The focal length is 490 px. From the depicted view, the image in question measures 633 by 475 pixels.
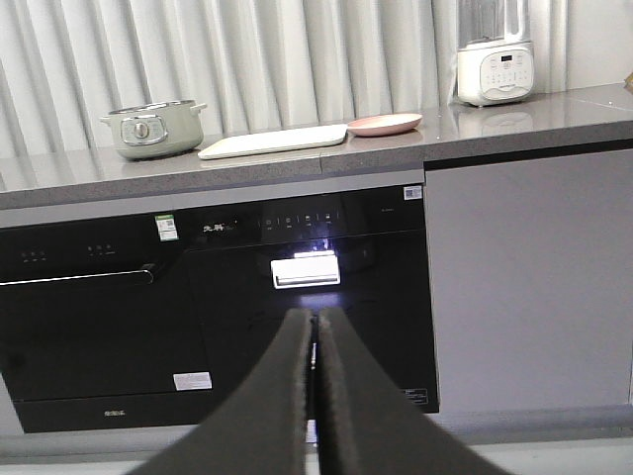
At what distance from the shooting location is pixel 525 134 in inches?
40.59

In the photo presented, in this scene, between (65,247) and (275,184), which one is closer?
(275,184)

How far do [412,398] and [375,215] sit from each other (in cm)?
51.8

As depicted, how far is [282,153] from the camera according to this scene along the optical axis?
1175 millimetres

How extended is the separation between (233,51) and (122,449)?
4.220ft

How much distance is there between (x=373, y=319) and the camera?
122.3 centimetres

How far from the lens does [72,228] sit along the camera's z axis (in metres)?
1.208

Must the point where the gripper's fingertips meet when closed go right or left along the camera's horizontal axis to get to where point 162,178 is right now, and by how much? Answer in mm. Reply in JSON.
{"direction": "left", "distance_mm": 349}

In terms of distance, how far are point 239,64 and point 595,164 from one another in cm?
113.2

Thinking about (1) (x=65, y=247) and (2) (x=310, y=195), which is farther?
(1) (x=65, y=247)

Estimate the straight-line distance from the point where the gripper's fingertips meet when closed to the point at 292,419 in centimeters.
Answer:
4.9

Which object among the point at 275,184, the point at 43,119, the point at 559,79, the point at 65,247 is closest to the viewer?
the point at 275,184

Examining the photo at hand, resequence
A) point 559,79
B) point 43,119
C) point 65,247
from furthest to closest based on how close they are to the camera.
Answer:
1. point 43,119
2. point 559,79
3. point 65,247

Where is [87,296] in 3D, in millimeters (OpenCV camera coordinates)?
(-580, 189, 1265)

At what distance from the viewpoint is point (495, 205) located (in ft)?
3.597

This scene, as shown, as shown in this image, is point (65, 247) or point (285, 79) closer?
point (65, 247)

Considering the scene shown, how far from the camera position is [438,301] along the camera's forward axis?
3.902 ft

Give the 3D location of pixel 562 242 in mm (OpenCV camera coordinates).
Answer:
(559, 45, 1112)

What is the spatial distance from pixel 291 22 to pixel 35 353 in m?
1.234

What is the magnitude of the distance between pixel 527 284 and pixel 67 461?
1.395 m

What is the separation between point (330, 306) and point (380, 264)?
0.166 meters

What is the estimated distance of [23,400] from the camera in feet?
4.592

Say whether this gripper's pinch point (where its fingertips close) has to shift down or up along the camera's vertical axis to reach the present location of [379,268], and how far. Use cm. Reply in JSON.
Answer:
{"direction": "down", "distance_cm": 8.1}

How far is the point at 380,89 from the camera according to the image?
1.632m

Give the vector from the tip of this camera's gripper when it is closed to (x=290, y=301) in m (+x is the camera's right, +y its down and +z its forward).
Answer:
(-0.060, 0.167, 1.107)

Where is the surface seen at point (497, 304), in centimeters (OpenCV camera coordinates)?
(44.0, 19.5, 117.9)

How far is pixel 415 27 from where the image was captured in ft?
5.114
